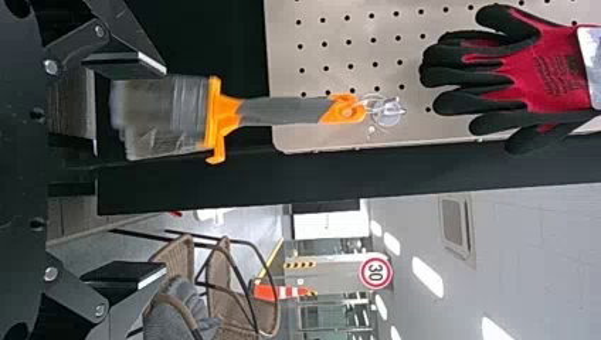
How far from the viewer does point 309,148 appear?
36.7cm

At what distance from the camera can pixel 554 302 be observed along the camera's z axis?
1.602m

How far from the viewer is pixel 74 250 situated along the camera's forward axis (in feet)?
3.663

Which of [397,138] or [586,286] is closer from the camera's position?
[397,138]

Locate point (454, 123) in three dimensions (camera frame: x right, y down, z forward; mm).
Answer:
(175, -53, 360)

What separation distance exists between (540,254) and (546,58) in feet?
6.244

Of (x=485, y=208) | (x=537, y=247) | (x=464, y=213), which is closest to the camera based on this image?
(x=537, y=247)

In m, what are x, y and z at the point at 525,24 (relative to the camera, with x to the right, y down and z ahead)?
(0.196, -0.128, 0.272)

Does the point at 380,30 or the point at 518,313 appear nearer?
the point at 380,30

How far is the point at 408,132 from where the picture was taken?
362 mm

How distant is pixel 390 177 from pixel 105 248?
135.6cm

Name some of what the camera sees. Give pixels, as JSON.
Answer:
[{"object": "clear plastic-and-wire hook", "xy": [386, 111]}]

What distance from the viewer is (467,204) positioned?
2.446m

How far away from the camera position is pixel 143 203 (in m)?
0.405

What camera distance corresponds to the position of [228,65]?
39.6cm

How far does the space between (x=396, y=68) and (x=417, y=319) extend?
341.1 centimetres

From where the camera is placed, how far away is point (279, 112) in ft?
0.907

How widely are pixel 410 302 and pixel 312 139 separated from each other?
3.534m
